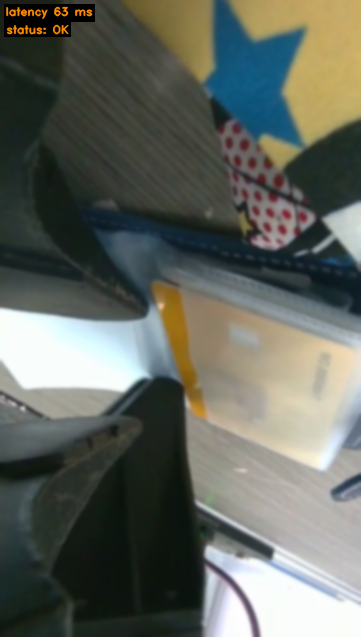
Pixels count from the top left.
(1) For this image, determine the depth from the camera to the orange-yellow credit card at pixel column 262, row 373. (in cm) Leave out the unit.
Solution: 13.8
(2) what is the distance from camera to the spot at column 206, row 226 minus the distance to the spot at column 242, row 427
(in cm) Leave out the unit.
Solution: -5.3
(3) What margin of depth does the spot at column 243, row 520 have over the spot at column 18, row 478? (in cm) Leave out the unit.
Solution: 30.4
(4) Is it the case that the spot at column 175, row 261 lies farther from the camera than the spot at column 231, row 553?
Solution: no
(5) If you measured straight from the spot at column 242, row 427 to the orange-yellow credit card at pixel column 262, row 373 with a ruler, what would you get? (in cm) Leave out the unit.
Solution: 4.1
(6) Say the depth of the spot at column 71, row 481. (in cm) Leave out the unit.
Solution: 8.1
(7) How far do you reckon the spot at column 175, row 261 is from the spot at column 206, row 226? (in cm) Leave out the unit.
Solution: 1.2
